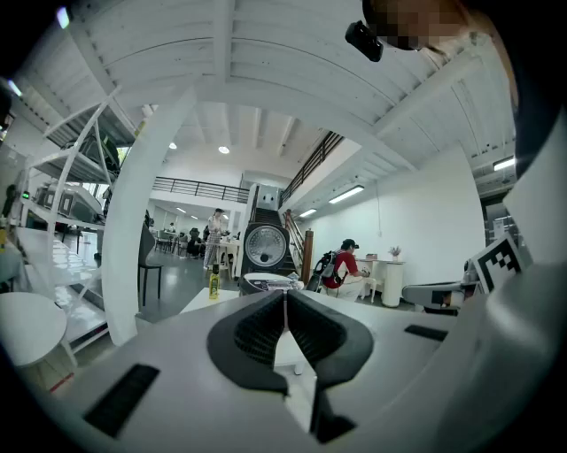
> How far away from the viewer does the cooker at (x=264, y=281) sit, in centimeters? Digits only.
43.9
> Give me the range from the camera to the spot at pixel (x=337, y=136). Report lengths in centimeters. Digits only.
245.8
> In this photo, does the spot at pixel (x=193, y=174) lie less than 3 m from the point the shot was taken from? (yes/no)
No
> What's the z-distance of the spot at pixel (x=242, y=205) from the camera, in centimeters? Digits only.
576.2
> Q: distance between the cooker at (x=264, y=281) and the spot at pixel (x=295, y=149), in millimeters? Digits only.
6787
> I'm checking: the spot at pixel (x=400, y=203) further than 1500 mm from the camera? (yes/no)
Yes
